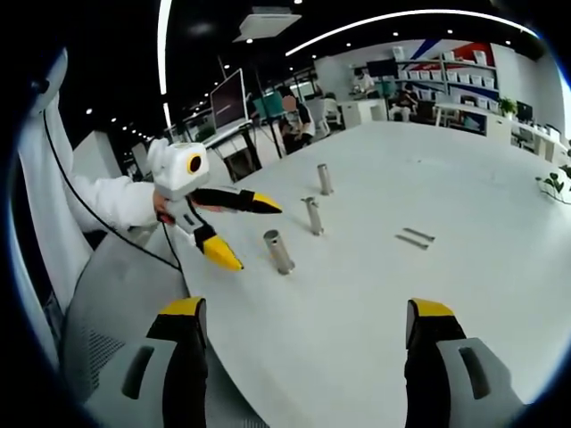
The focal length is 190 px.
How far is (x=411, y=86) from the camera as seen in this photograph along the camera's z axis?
3.35 metres

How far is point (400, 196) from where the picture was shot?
322 millimetres

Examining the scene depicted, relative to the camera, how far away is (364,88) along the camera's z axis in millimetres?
3470

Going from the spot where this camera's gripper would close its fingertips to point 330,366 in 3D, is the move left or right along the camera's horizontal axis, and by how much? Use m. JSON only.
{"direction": "right", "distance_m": 0.028}

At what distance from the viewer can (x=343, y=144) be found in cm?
69.1

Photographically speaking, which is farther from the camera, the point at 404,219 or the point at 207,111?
the point at 207,111

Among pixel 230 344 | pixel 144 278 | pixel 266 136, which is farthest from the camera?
pixel 266 136

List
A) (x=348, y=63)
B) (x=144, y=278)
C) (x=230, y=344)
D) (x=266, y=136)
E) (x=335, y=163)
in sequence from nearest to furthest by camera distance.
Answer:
(x=230, y=344) → (x=144, y=278) → (x=335, y=163) → (x=266, y=136) → (x=348, y=63)

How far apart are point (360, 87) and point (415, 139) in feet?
13.79

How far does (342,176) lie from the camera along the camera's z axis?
44.7cm

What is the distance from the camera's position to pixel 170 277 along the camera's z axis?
0.28m

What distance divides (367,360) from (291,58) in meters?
6.41

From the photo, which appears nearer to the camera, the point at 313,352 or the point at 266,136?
the point at 313,352

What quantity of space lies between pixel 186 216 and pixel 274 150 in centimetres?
211.3

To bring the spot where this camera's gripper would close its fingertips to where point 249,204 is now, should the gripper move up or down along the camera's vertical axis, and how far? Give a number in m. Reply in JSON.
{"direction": "up", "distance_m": 0.082}

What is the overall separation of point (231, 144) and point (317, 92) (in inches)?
178.74

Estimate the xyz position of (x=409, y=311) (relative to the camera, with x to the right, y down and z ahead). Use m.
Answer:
(0.066, 0.055, 0.087)

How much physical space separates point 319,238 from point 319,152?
1.544 ft

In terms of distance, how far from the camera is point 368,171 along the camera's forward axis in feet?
1.44

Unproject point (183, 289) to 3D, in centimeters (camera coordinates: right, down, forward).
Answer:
(-20.7, 13.0, 28.2)

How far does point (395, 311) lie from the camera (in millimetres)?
163

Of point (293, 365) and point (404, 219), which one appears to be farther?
point (404, 219)

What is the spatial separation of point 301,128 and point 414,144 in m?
1.95

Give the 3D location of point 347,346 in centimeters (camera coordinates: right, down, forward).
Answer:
(5.0, 12.6, 15.0)

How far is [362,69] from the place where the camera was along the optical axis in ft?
11.72

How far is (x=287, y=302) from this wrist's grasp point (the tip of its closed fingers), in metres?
0.10

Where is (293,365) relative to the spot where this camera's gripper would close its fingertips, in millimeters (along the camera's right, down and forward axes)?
(-7, 84, 20)
